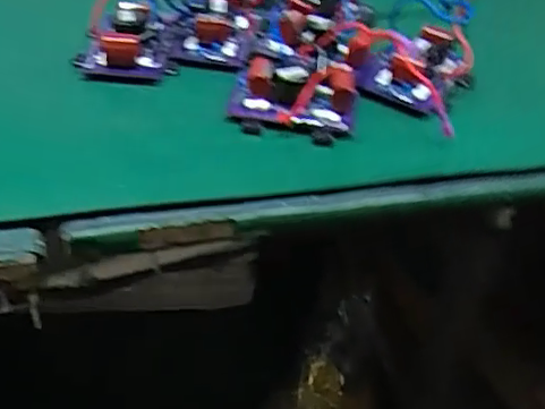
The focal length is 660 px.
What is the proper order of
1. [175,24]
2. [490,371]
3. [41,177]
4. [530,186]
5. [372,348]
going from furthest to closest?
[372,348], [490,371], [41,177], [175,24], [530,186]

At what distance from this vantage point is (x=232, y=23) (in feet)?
1.96

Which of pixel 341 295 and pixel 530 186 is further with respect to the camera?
pixel 341 295

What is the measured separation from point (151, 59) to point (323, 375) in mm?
675

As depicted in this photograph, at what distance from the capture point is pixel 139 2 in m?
0.54

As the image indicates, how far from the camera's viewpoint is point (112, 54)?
530 mm

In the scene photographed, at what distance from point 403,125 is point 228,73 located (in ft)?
0.50

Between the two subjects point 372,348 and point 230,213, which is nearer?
point 230,213

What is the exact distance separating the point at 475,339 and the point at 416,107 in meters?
0.46

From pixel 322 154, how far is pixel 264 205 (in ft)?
0.23

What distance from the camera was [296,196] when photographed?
443 mm

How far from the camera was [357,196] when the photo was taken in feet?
1.47

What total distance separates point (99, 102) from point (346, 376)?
0.65 meters

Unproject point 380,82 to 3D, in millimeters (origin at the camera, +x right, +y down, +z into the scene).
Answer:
(90, -102, 550)

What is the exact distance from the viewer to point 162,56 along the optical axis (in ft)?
1.85

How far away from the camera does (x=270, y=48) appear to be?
56.9cm

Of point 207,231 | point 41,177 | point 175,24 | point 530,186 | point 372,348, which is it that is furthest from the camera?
point 372,348

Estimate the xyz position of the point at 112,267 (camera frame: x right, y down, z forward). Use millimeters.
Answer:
(-117, 47, 486)

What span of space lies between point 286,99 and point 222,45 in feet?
0.30

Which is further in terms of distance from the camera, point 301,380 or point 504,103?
point 301,380

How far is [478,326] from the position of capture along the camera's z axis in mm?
865

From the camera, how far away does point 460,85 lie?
1.855 ft

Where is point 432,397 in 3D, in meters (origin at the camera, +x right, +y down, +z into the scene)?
(0.226, 0.273, 0.938)
